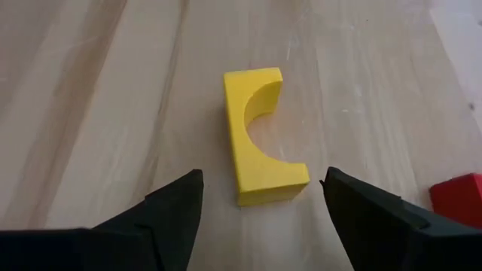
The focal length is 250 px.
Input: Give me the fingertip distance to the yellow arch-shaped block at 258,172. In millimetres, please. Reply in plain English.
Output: The yellow arch-shaped block at 258,172 is located 11 mm from the end effector's fingertips.
